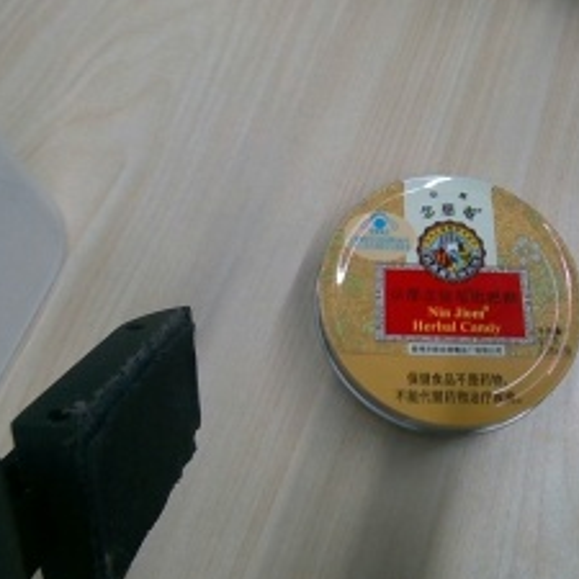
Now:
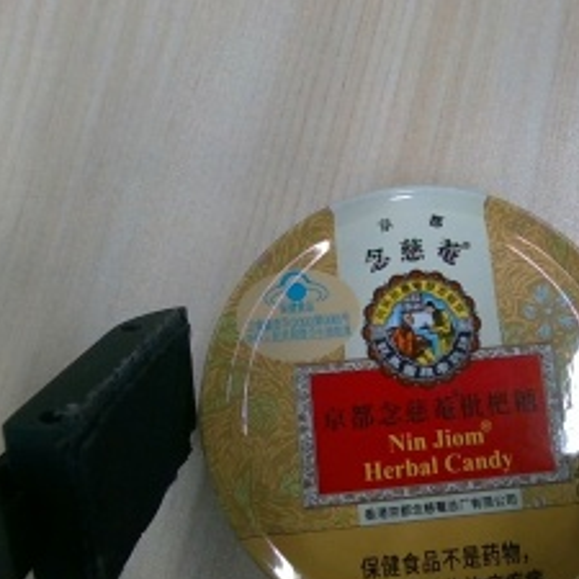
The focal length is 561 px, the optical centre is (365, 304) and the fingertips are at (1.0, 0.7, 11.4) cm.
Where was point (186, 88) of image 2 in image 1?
[306, 120]
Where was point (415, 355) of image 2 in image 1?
[446, 265]
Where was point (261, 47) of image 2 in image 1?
[354, 103]
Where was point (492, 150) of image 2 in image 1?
[498, 168]
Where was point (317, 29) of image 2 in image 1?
[391, 96]
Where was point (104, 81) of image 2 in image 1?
[254, 110]
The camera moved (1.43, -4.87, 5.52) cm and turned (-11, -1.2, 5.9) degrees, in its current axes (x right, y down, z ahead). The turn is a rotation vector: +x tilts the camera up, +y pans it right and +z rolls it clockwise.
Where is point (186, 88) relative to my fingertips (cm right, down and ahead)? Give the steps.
Same point in image 1: (306, 120)
Lens distortion: small
Without the rotation = (306, 120) rotated by (11, 1.2, -5.9) degrees = (287, -1)
Shift in x = 287 - 186 = 101 px
Pixels from centre = 287 - 365 = -78 px
Depth = (focal length * move right - pixels from centre * move ahead) / shift = (561 * 1.43 - (-78) * 5.52) / 101 = (802.23 - (-430.56)) / 101 = 1232.79 / 101 = 12.2 cm
Right of the camera = (x - centre x) * depth / focal length = (186 - 365) * 12.2 / 561 = -3.9 cm
Down from the camera = (y - centre y) * depth / focal length = (88 - 304) * 12.2 / 561 = -4.7 cm
Offset = (right, down, depth) - fingertips = (-3.9, -4.7, 12.2) - (1.0, 0.7, 11.4) = (-4.9, -5.4, 0.8) cm
Is that point where the fingertips would close? no
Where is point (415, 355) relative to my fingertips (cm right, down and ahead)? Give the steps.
Same point in image 1: (446, 265)
Lens distortion: small
Without the rotation = (446, 265) rotated by (11, 1.2, -5.9) degrees = (451, 145)
Shift in y = 145 - 355 = -210 px
Pixels from centre = 145 - 304 = -159 px
Depth = (focal length * move down - pixels from centre * move ahead) / shift = (561 * (-4.87) - (-159) * 5.52) / (-210) = (-2732.07 - (-877.68)) / (-210) = -1854.39 / (-210) = 8.8 cm
Right of the camera = (x - centre x) * depth / focal length = (415 - 365) * 8.8 / 561 = 0.8 cm
Down from the camera = (y - centre y) * depth / focal length = (355 - 304) * 8.8 / 561 = 0.8 cm
Offset = (right, down, depth) - fingertips = (0.8, 0.8, 8.8) - (1.0, 0.7, 11.4) = (-0.2, 0.1, -2.6) cm
Is that point where the fingertips would close? yes
